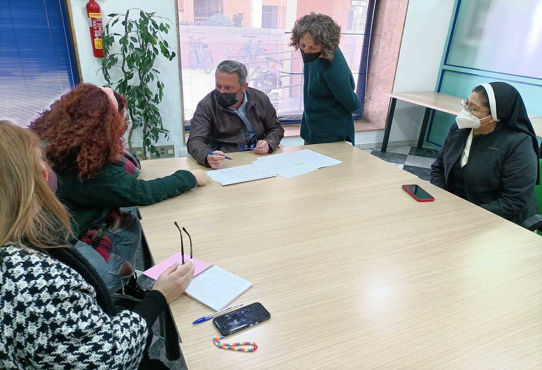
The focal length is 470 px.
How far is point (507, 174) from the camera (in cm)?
196.7
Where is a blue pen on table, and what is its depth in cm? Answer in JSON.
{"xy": [215, 313], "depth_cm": 119.3}
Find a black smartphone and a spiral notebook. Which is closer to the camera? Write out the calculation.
Black smartphone: at (240, 318), depth ≈ 117.3 cm
Spiral notebook: at (207, 283), depth ≈ 129.7 cm
Depths: 117.3 < 129.7
Closer: black smartphone
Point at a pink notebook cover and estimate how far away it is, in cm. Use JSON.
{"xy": [171, 261], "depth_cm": 138.6}
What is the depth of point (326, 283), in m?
1.315
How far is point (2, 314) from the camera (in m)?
0.905
